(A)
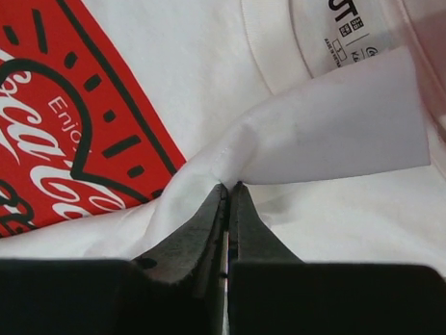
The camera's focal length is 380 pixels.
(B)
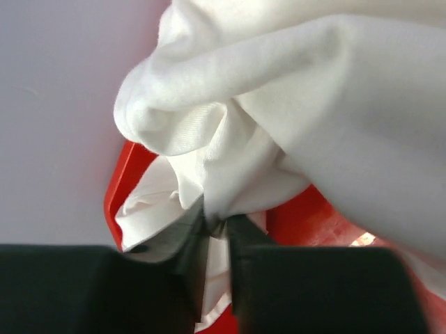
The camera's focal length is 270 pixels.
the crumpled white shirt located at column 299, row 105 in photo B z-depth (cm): 10
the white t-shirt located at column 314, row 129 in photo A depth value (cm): 16
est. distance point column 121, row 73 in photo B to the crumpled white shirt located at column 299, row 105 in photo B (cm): 13
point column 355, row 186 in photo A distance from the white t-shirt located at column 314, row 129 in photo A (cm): 6
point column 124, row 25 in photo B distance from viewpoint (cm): 16
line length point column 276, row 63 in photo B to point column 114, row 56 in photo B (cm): 12
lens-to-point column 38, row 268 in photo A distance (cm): 3
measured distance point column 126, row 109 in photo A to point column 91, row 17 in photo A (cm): 6
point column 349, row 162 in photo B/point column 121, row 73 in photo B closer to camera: point column 349, row 162 in photo B
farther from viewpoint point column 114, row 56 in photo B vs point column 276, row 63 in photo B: point column 114, row 56 in photo B
